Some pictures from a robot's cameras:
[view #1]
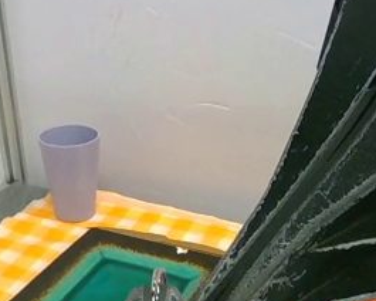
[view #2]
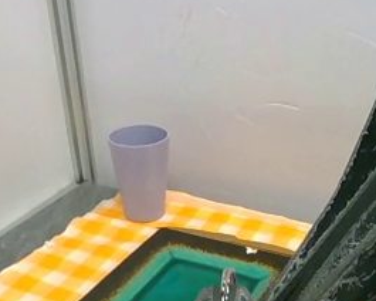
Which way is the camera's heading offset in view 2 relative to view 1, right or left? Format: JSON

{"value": "left"}

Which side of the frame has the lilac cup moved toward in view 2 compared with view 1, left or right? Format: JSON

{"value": "right"}

